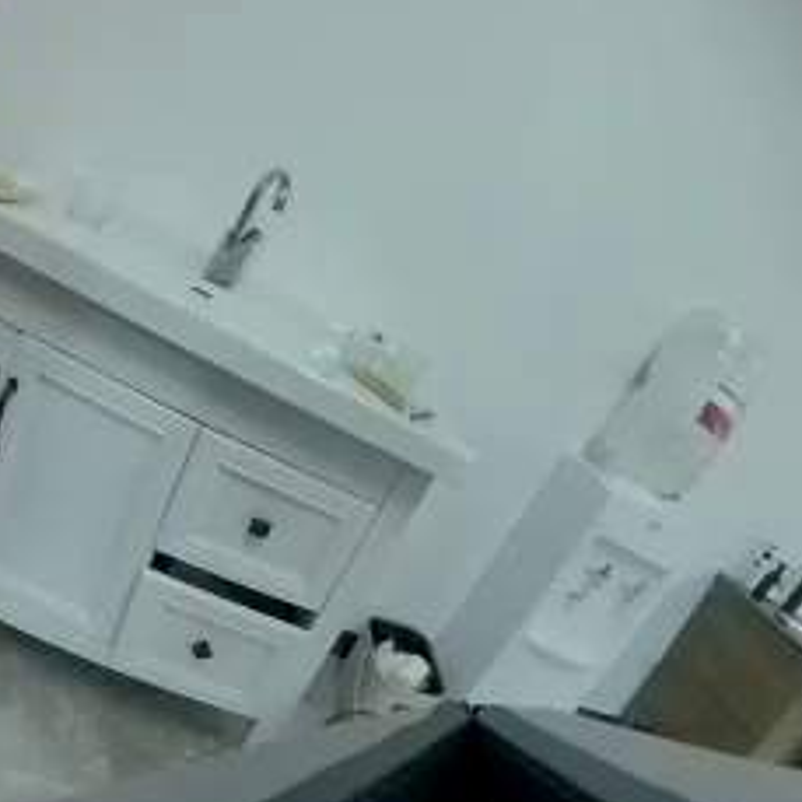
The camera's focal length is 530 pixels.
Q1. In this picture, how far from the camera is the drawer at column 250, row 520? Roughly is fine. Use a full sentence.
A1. The scene depth at the drawer at column 250, row 520 is 76 centimeters.

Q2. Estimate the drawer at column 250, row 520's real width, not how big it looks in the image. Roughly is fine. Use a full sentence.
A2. Measured across, the drawer at column 250, row 520 comes to 28 centimeters.

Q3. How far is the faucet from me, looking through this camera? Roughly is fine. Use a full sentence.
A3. The range from the camera to the faucet is 95 centimeters.

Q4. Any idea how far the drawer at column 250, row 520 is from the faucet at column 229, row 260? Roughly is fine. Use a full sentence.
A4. The direct distance between the drawer at column 250, row 520 and the faucet at column 229, row 260 works out to 53 centimeters.

